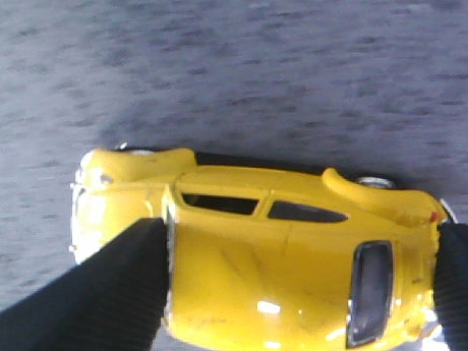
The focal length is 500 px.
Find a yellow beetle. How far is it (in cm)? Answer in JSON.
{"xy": [294, 265], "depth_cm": 10.5}
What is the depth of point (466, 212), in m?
0.135
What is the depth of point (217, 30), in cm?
13.5
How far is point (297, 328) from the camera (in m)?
0.103
